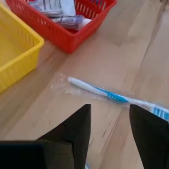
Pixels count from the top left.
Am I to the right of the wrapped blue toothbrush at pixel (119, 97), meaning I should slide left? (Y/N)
N
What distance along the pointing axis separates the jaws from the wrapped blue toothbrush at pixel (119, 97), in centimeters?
Measured along the approach axis, the fingertips are short of the wrapped blue toothbrush at pixel (119, 97) by 10 centimeters.
